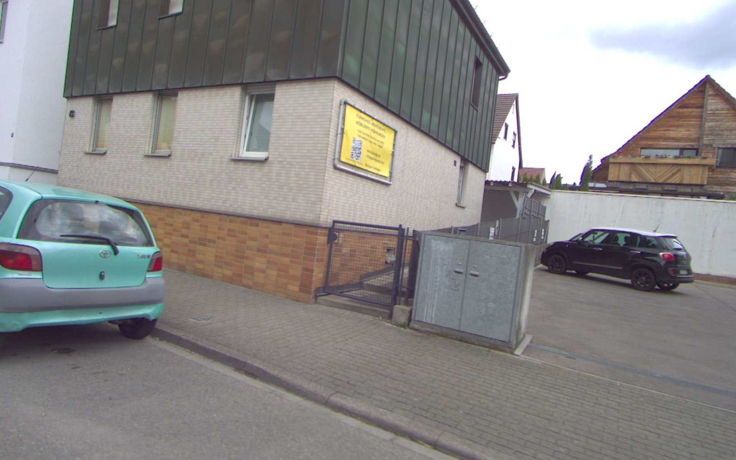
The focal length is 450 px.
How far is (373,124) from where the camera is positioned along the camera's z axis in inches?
320

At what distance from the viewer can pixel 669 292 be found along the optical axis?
13223mm

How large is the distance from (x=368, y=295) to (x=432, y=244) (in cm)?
210

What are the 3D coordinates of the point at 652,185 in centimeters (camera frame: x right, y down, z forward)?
(1531, -234, 2465)

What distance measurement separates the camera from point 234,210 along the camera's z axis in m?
7.97

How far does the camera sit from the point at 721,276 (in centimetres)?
1699

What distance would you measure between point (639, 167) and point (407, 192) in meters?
21.4

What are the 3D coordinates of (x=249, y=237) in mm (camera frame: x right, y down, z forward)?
(-2075, 127, 7731)

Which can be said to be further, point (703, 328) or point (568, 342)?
point (703, 328)

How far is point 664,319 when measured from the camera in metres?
8.88

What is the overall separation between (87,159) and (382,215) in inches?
283

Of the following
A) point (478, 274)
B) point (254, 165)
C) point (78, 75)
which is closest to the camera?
point (478, 274)

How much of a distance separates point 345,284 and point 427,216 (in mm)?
3761

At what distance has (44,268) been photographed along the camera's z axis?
3.66m

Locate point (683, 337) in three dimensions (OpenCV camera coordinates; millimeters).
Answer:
(5142, 1690, 7492)

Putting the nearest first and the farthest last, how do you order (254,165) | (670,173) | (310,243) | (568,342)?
1. (568,342)
2. (310,243)
3. (254,165)
4. (670,173)

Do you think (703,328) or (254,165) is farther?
(703,328)

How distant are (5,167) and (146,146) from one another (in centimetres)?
639

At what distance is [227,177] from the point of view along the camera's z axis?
8.11 metres

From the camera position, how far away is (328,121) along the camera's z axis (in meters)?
7.08

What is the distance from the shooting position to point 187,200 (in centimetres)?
859

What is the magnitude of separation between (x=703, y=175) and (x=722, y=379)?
23241 mm

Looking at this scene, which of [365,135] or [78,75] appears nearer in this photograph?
[365,135]
